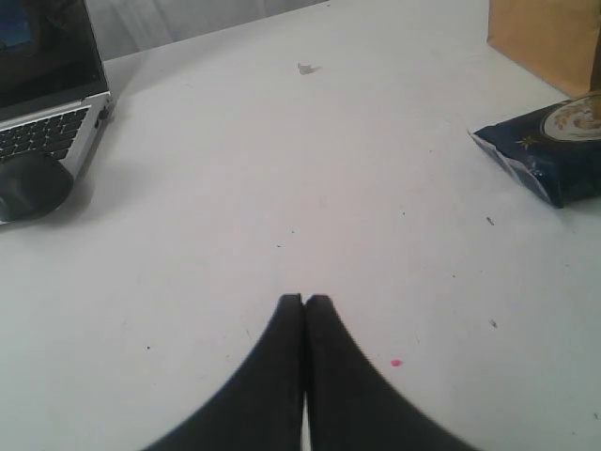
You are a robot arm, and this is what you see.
Estimate depth: the spaghetti packet seen at (x=549, y=154).
Options: 14 centimetres | 6 centimetres | 29 centimetres
29 centimetres
Let me know the depth of the point at (x=297, y=398).
Options: 12 centimetres | 7 centimetres | 30 centimetres | 19 centimetres
7 centimetres
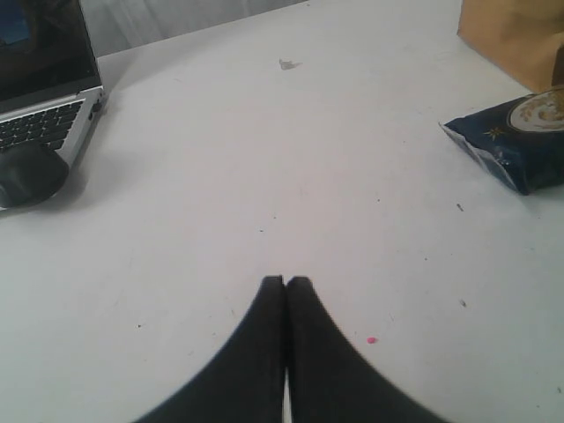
Estimate depth: the open silver laptop seen at (x=40, y=89).
Options: 32 centimetres | 17 centimetres | 60 centimetres
60 centimetres
Let me know the depth of the point at (x=383, y=263).
Options: 62 centimetres | 29 centimetres | 132 centimetres | 285 centimetres
29 centimetres
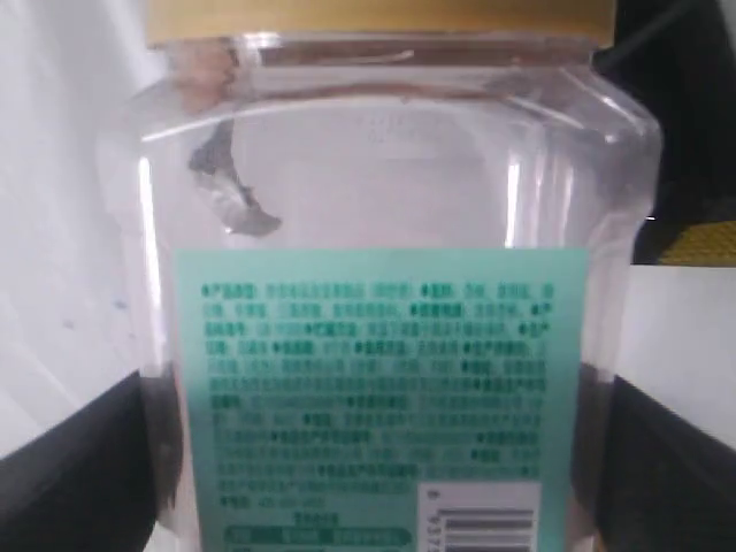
Estimate depth: the point at (x=31, y=523).
Options: 13 centimetres | 7 centimetres | 4 centimetres
7 centimetres
Let me know the depth of the point at (x=691, y=465).
Options: 2 centimetres | 4 centimetres | 8 centimetres | 15 centimetres
8 centimetres
